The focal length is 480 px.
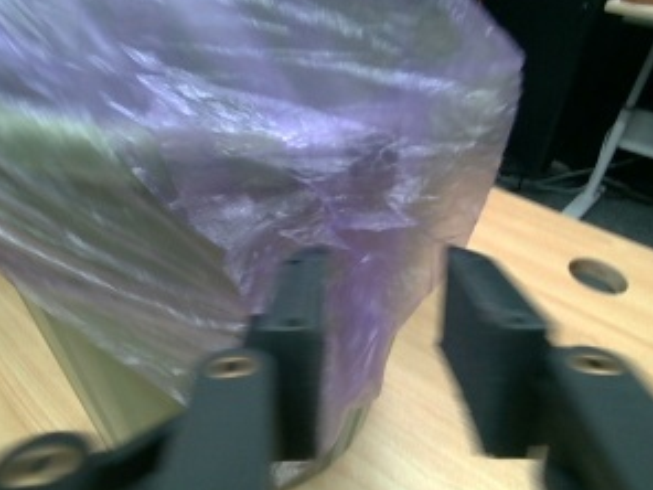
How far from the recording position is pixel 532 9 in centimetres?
161.5

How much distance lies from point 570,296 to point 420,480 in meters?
0.216

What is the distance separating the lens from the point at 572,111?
5.516ft

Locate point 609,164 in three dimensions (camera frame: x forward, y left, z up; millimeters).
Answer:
(1803, -1092, 310)

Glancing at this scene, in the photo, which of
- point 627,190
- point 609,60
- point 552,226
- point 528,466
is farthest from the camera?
point 627,190

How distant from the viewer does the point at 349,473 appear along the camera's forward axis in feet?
0.815

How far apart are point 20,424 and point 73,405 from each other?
2.6 cm

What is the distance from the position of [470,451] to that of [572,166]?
194.2cm

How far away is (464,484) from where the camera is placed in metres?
0.248

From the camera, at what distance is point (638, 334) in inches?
13.83

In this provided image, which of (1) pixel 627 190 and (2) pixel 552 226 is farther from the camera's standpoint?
(1) pixel 627 190

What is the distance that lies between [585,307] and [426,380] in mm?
162

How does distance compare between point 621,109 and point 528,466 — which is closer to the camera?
point 528,466

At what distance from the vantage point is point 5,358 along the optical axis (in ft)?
0.958

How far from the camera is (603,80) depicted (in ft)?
5.424

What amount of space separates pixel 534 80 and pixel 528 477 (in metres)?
1.706

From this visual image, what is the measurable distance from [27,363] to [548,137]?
1.736 m

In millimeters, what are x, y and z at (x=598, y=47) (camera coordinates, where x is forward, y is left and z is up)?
(1512, -880, 638)

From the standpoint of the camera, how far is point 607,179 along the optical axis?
6.217 ft

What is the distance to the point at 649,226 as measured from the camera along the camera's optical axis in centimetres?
172.4

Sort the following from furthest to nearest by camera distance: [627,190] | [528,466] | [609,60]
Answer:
[627,190], [609,60], [528,466]

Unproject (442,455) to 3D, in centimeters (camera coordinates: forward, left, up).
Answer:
(26.1, -6.4, -11.6)

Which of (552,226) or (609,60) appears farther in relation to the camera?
(609,60)
